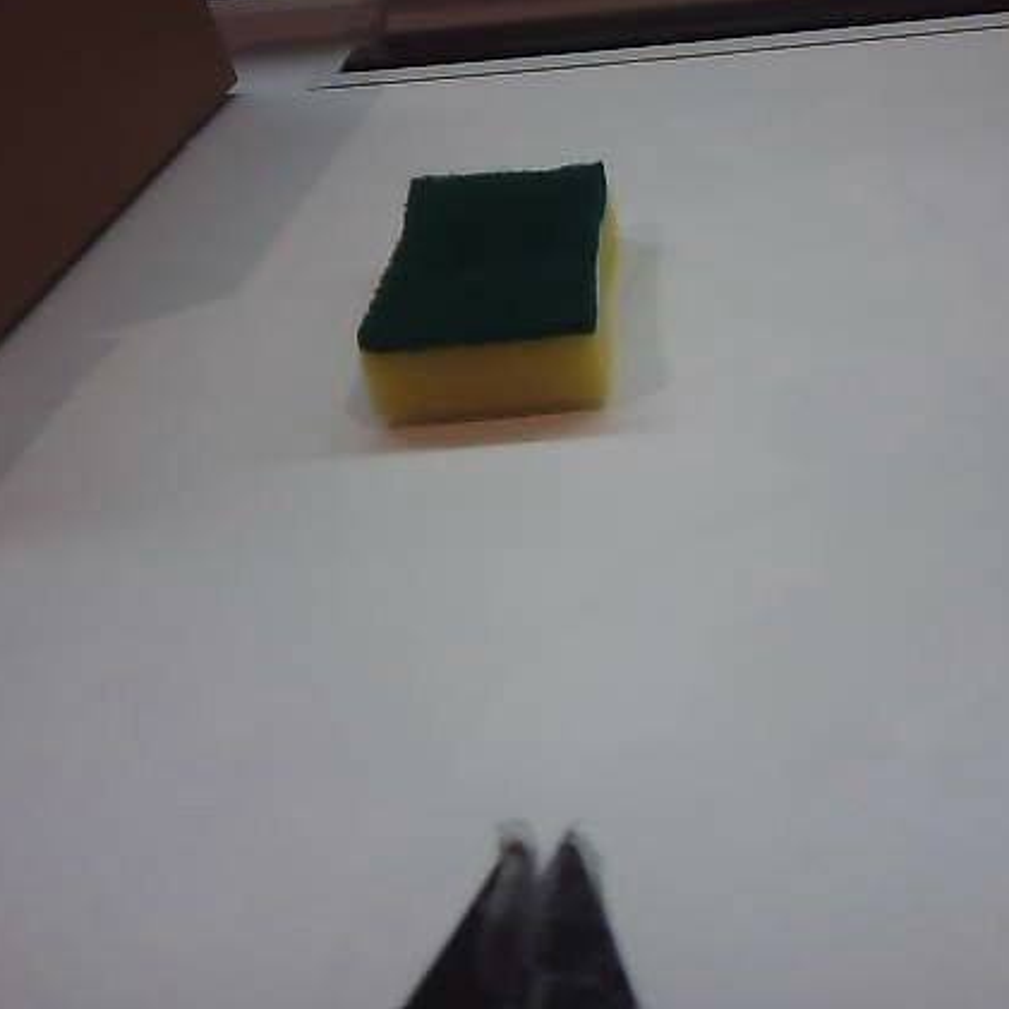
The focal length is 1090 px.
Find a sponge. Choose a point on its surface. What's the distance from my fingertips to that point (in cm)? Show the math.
Where the fingertips would meet: at (549, 854), depth ≈ 9.6 cm
Sponge: at (485, 319), depth ≈ 31.5 cm
Ahead = object depth - fingertip depth = 31.5 - 9.6 = 21.9 cm
Right of the fingertips ≈ -3.9 cm
Down from the fingertips ≈ -6.9 cm
Straight-line distance = √(ahead² + right² + down²) = √(21.9² + (-3.9)² + (-6.9)²) = 23.3 cm
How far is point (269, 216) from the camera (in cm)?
44.5
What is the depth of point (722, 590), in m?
0.26
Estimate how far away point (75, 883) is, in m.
0.22
